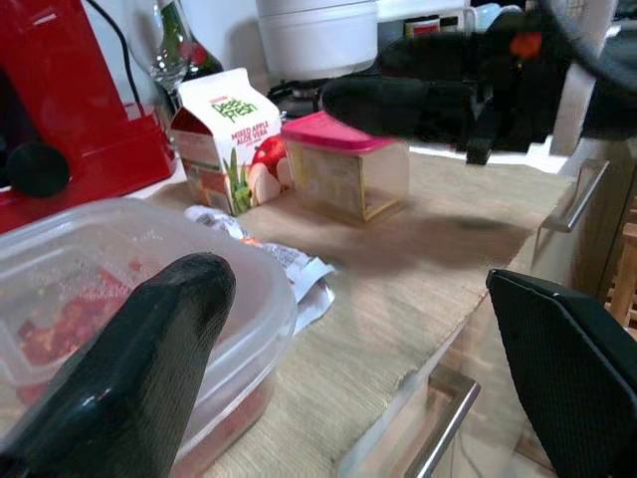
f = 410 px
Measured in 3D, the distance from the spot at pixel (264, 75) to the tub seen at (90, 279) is 0.65 meters.
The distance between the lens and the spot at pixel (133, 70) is 0.51 meters.
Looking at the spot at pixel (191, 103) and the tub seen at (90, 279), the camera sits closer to the tub seen at (90, 279).
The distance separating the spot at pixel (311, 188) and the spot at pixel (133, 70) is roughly 0.35 meters.
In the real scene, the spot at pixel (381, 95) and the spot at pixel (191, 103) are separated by 0.19 meters, point to point.
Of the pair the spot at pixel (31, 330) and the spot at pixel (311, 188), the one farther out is the spot at pixel (311, 188).
